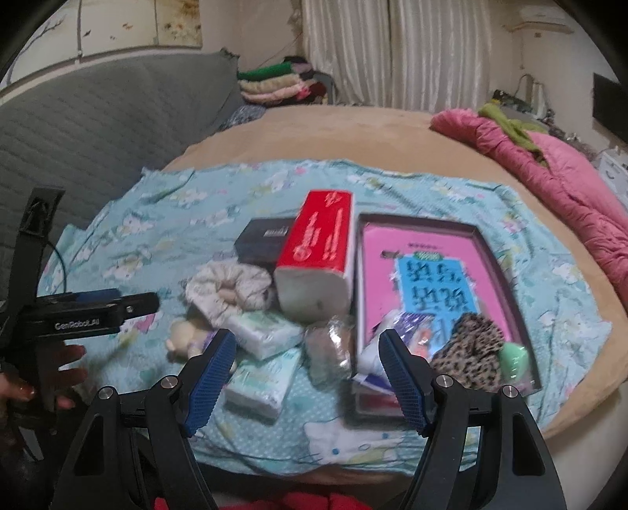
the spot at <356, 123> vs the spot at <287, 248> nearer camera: the spot at <287, 248>
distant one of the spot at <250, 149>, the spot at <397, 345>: the spot at <250, 149>
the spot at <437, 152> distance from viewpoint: 0.718 m
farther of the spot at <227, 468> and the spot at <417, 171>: the spot at <417, 171>
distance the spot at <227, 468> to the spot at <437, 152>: 1.001 m
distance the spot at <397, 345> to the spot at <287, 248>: 0.177 m
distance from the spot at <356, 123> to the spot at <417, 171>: 0.605 m
